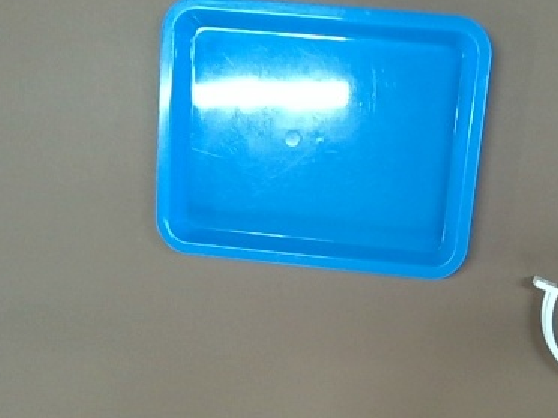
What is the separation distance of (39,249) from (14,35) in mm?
235

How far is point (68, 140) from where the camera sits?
0.69m

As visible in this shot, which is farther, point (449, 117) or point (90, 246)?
point (90, 246)

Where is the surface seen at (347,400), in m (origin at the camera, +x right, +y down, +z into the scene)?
(0.078, 0.221, 0.650)

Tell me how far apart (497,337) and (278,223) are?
0.897ft

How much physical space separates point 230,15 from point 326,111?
0.14 meters

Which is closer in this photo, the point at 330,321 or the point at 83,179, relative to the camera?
the point at 330,321

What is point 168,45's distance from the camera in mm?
625

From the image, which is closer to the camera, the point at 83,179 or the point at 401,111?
the point at 401,111

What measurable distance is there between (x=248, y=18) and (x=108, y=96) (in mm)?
178

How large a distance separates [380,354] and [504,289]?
0.512 feet

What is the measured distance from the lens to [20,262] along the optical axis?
716 mm

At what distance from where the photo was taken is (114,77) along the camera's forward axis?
2.199 ft

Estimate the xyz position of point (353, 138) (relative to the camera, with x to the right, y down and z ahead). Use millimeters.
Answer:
(80, -74, 622)

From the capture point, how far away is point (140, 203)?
2.227 ft

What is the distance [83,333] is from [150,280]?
108 mm

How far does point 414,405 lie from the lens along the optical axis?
634 mm

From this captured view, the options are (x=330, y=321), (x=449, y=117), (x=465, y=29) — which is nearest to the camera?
(x=465, y=29)

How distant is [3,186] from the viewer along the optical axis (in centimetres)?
71.1

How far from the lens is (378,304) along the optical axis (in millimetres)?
632

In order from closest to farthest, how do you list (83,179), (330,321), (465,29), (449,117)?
(465,29), (449,117), (330,321), (83,179)

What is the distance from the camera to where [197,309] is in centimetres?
67.7

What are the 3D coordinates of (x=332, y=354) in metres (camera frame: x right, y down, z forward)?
(0.061, 0.165, 0.649)
